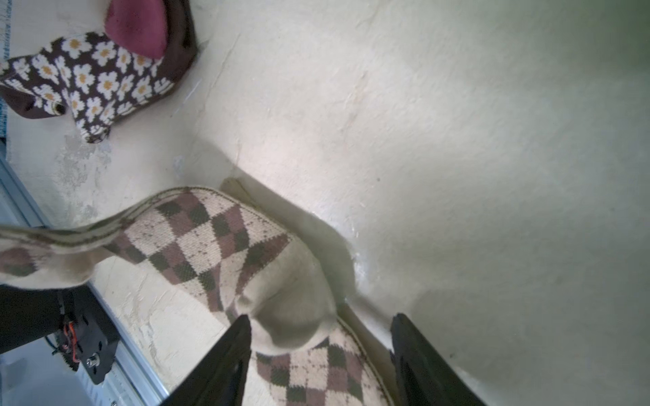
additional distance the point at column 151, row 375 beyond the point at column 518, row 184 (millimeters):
129
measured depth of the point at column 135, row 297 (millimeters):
213
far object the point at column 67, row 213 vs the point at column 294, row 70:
point at column 67, row 213
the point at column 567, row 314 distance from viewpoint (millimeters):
82
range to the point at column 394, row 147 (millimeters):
103
